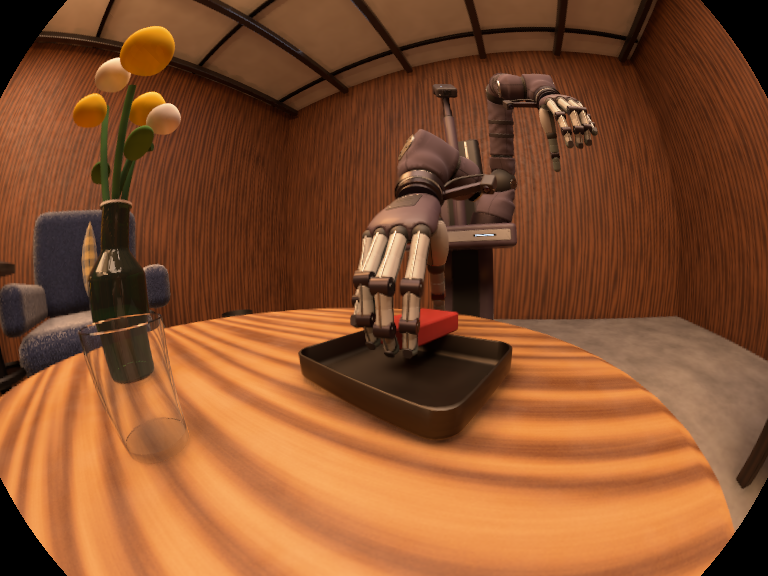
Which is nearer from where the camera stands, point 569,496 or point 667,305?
point 569,496

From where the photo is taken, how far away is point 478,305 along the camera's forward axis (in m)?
1.137

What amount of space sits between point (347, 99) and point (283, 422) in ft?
11.952

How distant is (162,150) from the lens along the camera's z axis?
1611 millimetres

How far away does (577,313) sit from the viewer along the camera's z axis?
198.1 cm

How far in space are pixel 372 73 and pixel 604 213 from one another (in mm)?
3038

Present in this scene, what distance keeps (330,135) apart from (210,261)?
6.988 ft

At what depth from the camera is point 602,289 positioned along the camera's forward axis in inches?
72.45

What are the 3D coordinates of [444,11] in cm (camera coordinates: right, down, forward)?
(56.4, -257.9, 135.4)

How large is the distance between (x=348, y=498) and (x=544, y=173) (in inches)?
106.04

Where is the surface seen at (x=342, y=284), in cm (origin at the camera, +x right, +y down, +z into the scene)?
(-49.7, -4.2, 306.3)

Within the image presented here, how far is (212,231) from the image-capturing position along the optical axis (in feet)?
7.568

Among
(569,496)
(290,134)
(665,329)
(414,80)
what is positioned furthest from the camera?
(290,134)

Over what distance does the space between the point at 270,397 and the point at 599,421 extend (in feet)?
0.873

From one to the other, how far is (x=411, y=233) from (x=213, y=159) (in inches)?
121.22

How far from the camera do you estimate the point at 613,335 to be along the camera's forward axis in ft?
4.647

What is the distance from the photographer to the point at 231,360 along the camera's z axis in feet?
0.943

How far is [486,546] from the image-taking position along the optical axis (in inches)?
2.40

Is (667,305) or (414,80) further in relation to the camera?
(414,80)

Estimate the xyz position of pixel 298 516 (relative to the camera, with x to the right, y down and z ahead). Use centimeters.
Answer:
(-4.0, 10.8, 8.3)

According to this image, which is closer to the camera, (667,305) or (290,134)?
(667,305)

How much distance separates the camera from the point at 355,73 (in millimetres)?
2394

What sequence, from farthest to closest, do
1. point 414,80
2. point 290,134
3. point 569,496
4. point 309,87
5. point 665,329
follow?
point 290,134 → point 309,87 → point 414,80 → point 665,329 → point 569,496
